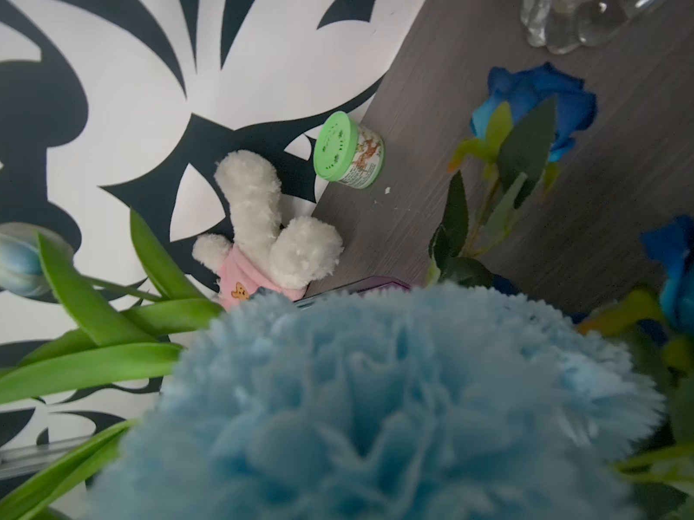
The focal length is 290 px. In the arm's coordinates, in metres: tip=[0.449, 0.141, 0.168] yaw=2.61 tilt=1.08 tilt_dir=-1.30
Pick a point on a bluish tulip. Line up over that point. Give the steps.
Bluish tulip: at (18, 268)
Where the gripper would land: (548, 379)
Error right in the image ≈ -0.156 m
Error up in the image ≈ 0.059 m
Image right, in the arm's axes = (cos(yaw), sin(yaw)) = (cos(2.61), sin(2.61)) = (-0.862, 0.507)
Image up, in the arm's axes = (-sin(yaw), cos(yaw)) = (-0.507, -0.862)
Move = error right × image right + error up × image up = -0.156 × (-0.862, 0.507) + 0.059 × (-0.507, -0.862) = (0.105, -0.130) m
Target = tip + move = (0.449, 0.141) + (0.105, -0.130) = (0.554, 0.011) m
Length of the move = √(0.105² + (-0.130)²) = 0.167 m
Lined up to begin with (within 0.02 m)? 0.167 ≥ 0.02, so no
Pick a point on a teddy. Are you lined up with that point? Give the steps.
Teddy: at (273, 258)
Where the gripper would land: (548, 379)
Error right in the image ≈ -0.253 m
Error up in the image ≈ 0.103 m
Image right, in the arm's axes = (cos(yaw), sin(yaw)) = (cos(2.61), sin(2.61)) = (-0.862, 0.507)
Image up, in the arm's axes = (-sin(yaw), cos(yaw)) = (-0.507, -0.862)
Move = error right × image right + error up × image up = -0.253 × (-0.862, 0.507) + 0.103 × (-0.507, -0.862) = (0.166, -0.217) m
Target = tip + move = (0.449, 0.141) + (0.166, -0.217) = (0.615, -0.076) m
Length of the move = √(0.166² + (-0.217)²) = 0.273 m
Lined up (within 0.02 m)? 0.273 ≥ 0.02, so no
